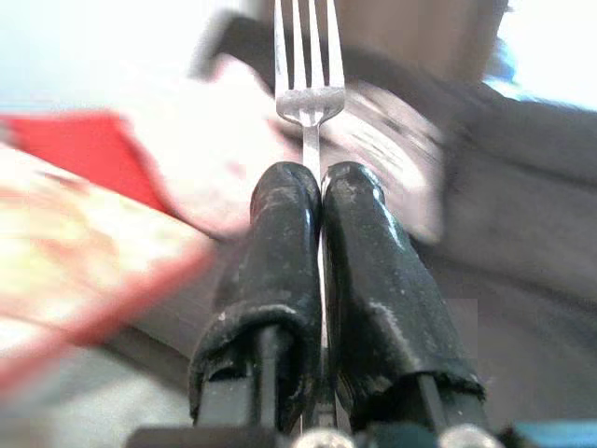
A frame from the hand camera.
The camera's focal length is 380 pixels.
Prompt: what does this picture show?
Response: a gripper with two shiny black fingers holds a silver fork upright, with a blurry grey couch and some red and pale items in the background.

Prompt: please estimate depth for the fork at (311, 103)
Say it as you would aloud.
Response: twelve centimetres

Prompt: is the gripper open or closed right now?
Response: closed on an object

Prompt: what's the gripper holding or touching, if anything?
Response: it's holding a metal fork.

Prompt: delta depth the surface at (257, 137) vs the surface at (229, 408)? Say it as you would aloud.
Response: eighty-six centimetres

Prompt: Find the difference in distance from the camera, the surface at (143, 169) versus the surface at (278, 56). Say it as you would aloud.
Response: eighty-four centimetres

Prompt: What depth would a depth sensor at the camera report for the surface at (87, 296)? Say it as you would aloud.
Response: twenty-one centimetres

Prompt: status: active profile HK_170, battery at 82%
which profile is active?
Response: the active profile is HK_170.

